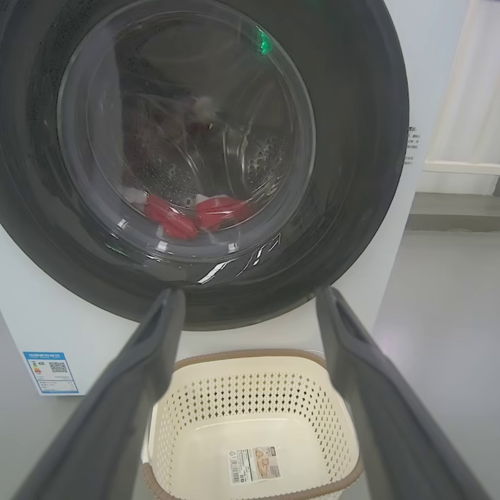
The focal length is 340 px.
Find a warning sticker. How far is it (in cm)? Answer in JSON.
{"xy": [254, 466], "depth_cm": 51.4}
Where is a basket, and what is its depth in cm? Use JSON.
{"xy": [251, 431], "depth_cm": 56.4}
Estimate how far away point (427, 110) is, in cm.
38.4
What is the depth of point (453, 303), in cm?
89.5
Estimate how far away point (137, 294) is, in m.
0.450
